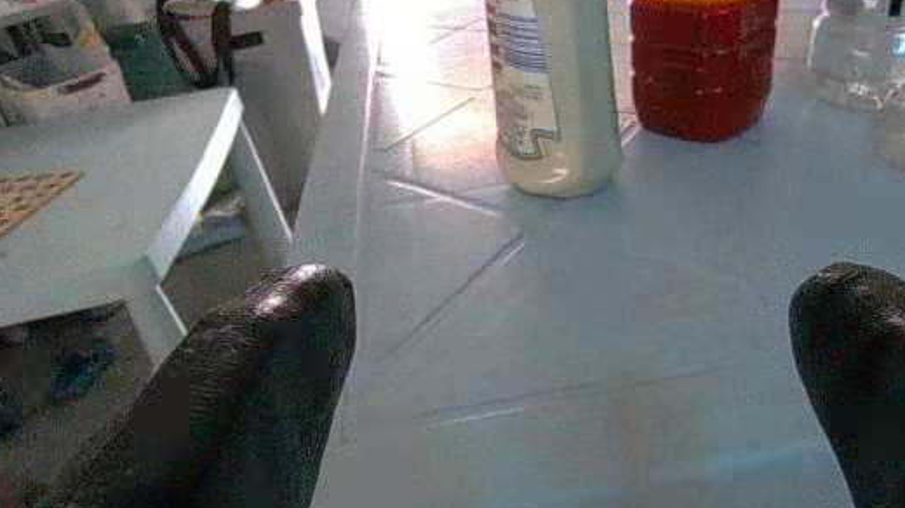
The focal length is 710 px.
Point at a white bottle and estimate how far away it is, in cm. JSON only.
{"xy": [549, 25], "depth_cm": 24.6}
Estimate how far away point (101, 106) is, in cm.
134.0
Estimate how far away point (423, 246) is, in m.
0.27
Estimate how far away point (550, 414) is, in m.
0.20
